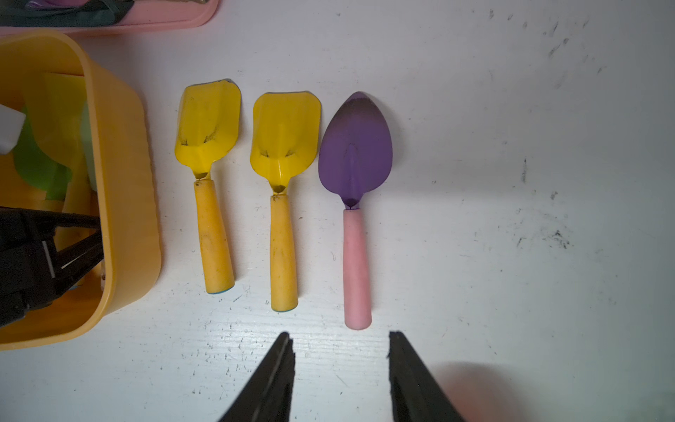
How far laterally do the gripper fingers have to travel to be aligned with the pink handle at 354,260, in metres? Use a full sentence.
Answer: For the fingers to line up with the pink handle at 354,260, the hand should shift 0.014 metres to the right.
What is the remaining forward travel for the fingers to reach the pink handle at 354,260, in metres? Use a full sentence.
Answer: Counting only the direction the gripper points, the pink handle at 354,260 is ahead of the jaw tips by 0.109 metres.
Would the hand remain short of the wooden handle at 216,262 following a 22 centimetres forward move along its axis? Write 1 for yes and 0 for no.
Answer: 0
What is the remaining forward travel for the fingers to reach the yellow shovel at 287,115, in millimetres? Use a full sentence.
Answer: The approach-axis offset between the TCP and the yellow shovel at 287,115 is 184 millimetres.
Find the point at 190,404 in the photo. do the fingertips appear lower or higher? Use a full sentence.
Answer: In the photo, the fingertips appear higher than the point at 190,404.
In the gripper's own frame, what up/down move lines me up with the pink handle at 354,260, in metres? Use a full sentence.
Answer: In the gripper's frame, the vertical correction needed to align with the pink handle at 354,260 is 0.045 metres down.
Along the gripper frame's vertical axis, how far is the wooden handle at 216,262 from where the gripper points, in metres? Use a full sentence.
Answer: In the gripper's own frame, the vertical correction needed to align with the wooden handle at 216,262 is 0.053 metres down.
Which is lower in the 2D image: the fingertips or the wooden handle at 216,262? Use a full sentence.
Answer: In the 2D image, the fingertips appear lower than the wooden handle at 216,262.
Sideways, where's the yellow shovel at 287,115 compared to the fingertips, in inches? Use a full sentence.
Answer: Centering the tool tip on the yellow shovel at 287,115 calls for a sideways translation of 2.1 inches to the left.
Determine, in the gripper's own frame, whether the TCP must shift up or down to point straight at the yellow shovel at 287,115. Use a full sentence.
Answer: For pointing at the yellow shovel at 287,115, the required vertical shift in the end effector's frame is up.
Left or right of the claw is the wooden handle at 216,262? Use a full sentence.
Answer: The lateral correction needed for the wooden handle at 216,262 is to the left.
